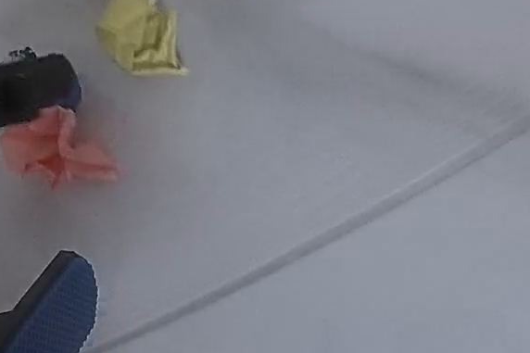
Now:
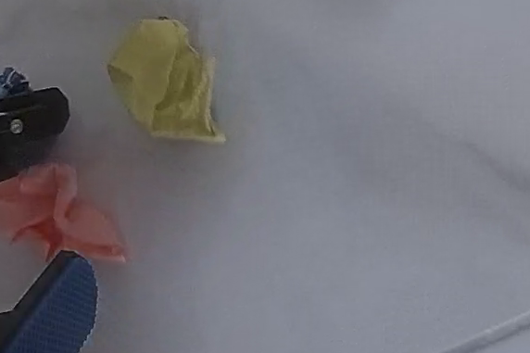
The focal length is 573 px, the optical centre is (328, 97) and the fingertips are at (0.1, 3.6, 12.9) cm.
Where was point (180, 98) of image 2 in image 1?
[152, 46]
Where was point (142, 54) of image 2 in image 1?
[121, 16]
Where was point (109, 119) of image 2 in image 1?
[98, 67]
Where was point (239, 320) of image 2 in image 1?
[209, 206]
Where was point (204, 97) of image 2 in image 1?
[170, 42]
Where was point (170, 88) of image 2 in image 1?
[144, 39]
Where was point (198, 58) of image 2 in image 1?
[164, 15]
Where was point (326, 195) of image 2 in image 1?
[269, 103]
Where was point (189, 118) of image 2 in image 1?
[160, 59]
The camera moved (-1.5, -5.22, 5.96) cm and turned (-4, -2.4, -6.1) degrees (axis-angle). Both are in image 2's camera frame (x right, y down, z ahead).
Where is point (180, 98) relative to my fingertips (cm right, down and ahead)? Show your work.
In image 1: (152, 46)
Lens distortion: small
With the camera's turn undone = (152, 46) rotated by (4, 2.4, 6.1) degrees = (185, -11)
Disparity in y = -11 - 98 = -109 px
Pixels from centre = -11 - 97 = -108 px
Depth = (focal length · move down - pixels from centre · move ahead) / disparity = (573 · (-5.22) - (-108) · 5.96) / (-109) = (-2991.06 - (-643.68)) / (-109) = -2347.38 / (-109) = 21.5 cm
Right of the camera = (x - centre x) · depth / focal length = (180 - 328) · 21.5 / 573 = -5.6 cm
Down from the camera = (y - centre y) · depth / focal length = (98 - 97) · 21.5 / 573 = 0.0 cm
Offset = (right, down, depth) - fingertips = (-5.6, 0.0, 21.5) - (0.1, 3.6, 12.9) = (-5.7, -3.6, 8.6) cm
Between the fingers? no
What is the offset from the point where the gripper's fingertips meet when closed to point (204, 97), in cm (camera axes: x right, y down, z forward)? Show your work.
In image 1: (170, 42)
Lens distortion: small
With the camera's turn undone = (170, 42) rotated by (4, 2.4, 6.1) degrees = (203, -13)
Disparity in y = -13 - 97 = -110 px
Pixels from centre = -13 - 97 = -110 px
Depth = (focal length · move down - pixels from centre · move ahead) / disparity = (573 · (-5.22) - (-110) · 5.96) / (-110) = (-2991.06 - (-655.6)) / (-110) = -2335.46 / (-110) = 21.2 cm
Right of the camera = (x - centre x) · depth / focal length = (204 - 328) · 21.2 / 573 = -4.6 cm
Down from the camera = (y - centre y) · depth / focal length = (97 - 97) · 21.2 / 573 = 0.0 cm
Offset = (right, down, depth) - fingertips = (-4.6, 0.0, 21.2) - (0.1, 3.6, 12.9) = (-4.7, -3.6, 8.3) cm
Between the fingers? no
